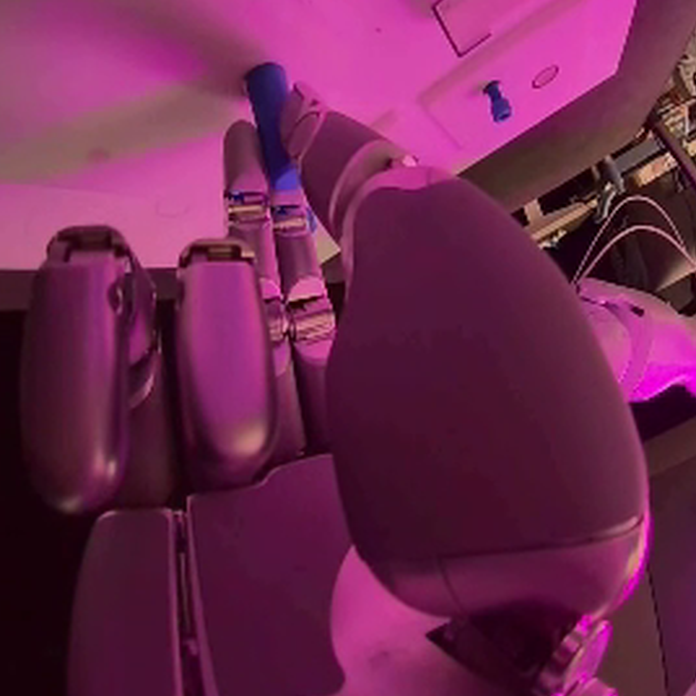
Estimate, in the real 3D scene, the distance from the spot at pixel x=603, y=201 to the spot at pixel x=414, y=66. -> roughly 56.8 inches
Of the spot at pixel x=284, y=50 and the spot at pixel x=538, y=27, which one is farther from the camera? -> the spot at pixel x=538, y=27
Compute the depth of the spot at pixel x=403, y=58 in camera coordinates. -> roughly 5.6 inches
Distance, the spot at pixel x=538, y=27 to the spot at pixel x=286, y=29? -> roughly 5.5 inches
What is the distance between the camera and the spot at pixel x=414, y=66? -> roughly 5.9 inches
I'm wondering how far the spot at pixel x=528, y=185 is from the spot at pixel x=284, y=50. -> roughly 19.3 inches
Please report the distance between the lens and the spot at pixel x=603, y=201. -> roughly 44.4 inches
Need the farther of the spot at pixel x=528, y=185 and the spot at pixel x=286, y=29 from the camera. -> the spot at pixel x=528, y=185
